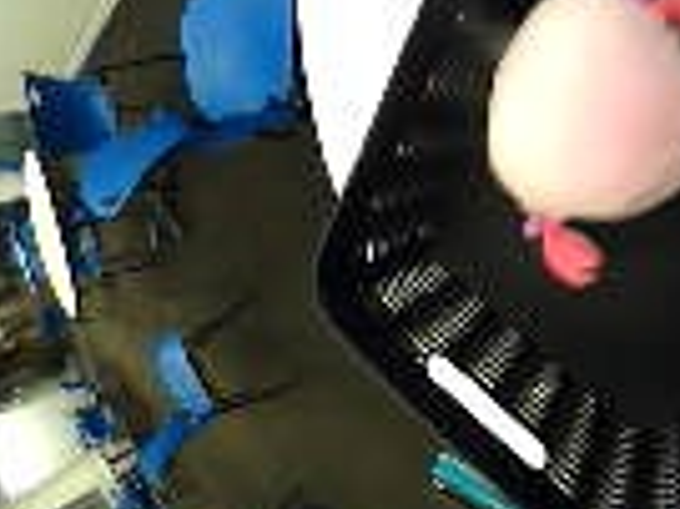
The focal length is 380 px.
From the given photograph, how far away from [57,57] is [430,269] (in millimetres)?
3970

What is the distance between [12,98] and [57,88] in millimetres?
3164

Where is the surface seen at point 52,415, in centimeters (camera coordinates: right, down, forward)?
(-444.7, 238.2, 463.5)

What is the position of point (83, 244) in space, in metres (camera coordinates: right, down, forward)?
(-1.847, -0.108, 2.430)

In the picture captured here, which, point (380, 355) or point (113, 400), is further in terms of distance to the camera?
point (113, 400)

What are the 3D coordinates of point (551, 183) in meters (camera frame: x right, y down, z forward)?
(0.101, -0.035, 0.168)

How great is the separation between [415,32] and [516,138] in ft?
0.221

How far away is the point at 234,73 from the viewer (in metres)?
0.912

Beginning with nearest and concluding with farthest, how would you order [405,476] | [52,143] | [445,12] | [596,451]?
[445,12] < [596,451] < [52,143] < [405,476]

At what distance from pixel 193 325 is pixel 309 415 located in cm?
108.0

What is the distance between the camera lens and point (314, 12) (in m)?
0.335

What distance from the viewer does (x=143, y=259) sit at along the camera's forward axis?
2.725 metres

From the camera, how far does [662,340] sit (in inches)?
8.51

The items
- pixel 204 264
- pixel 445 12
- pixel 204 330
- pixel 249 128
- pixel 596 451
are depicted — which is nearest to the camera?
pixel 445 12

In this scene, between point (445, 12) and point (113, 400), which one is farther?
point (113, 400)

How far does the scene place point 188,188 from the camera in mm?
2074

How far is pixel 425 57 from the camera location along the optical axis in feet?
0.589

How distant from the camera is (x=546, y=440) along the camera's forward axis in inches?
8.64

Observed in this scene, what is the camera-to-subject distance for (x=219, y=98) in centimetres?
96.6

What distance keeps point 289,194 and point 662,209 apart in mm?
1436

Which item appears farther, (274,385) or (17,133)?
(17,133)

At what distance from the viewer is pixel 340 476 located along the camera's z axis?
1853mm

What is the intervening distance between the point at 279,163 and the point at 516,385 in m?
1.438
